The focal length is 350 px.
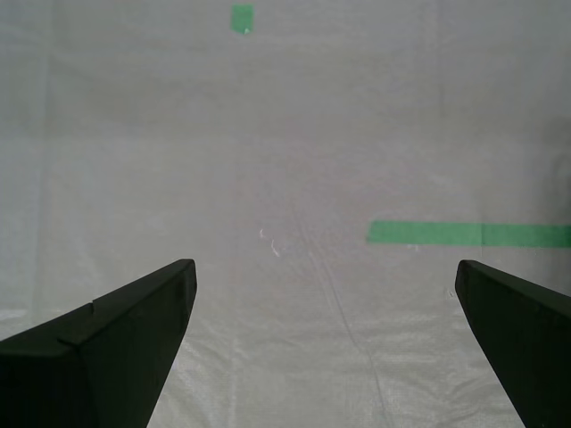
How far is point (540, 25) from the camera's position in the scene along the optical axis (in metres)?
0.30

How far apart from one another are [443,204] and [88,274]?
12.07 inches

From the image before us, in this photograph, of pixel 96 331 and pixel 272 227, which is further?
pixel 272 227

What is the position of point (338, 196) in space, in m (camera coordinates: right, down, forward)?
(0.040, -0.018, 0.295)

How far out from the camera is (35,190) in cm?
30.4

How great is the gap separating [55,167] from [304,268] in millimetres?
235

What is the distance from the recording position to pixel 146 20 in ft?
1.02

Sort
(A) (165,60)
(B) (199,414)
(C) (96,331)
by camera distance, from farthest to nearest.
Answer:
(A) (165,60) → (B) (199,414) → (C) (96,331)

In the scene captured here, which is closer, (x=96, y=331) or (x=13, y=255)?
(x=96, y=331)

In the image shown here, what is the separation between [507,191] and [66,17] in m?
0.42

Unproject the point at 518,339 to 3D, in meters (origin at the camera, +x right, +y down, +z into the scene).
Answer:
(0.052, 0.028, 0.080)

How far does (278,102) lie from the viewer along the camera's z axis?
302 mm

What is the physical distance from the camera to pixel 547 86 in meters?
0.30

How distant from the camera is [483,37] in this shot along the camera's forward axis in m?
0.30

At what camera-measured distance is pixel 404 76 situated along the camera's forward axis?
0.30 m

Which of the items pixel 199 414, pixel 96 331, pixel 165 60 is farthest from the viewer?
pixel 165 60

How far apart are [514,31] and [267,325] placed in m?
0.33

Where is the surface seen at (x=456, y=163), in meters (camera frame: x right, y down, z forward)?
(0.140, -0.046, 0.295)

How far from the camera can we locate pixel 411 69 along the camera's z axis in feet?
0.99

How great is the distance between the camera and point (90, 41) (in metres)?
0.31

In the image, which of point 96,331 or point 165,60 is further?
point 165,60

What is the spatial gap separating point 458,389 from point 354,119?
0.24m

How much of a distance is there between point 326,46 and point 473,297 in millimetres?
270
